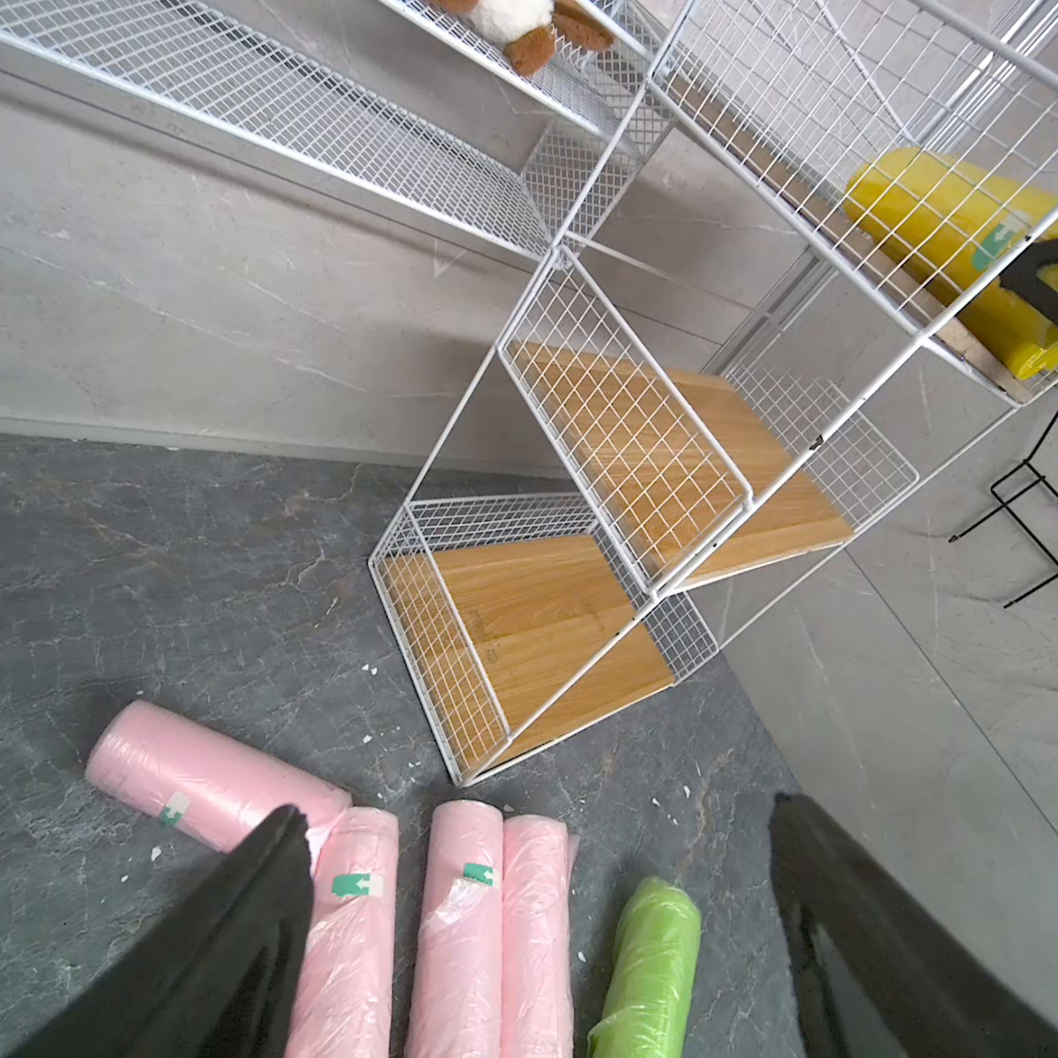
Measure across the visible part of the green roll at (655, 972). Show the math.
Actual size ≈ 5.3 cm
Edge pixels: (615, 966), (693, 978)
Apparent size = √((693 - 615)² + (978 - 966)²) = 79 px
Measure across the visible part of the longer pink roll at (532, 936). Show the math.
Actual size ≈ 4.4 cm
Edge pixels: (502, 936), (569, 936)
Apparent size = 569 - 502 = 67 px
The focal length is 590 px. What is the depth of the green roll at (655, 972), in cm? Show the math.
Distance from the camera = focal length · actual size / apparent size = 590 · 5.3 / 79 = 39.6 cm
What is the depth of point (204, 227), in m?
0.409
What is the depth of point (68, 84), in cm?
32.6
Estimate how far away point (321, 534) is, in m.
0.519
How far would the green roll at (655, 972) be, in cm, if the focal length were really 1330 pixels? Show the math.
Distance from the camera = focal length · actual size / apparent size = 1330 · 5.3 / 79 = 89.2 cm
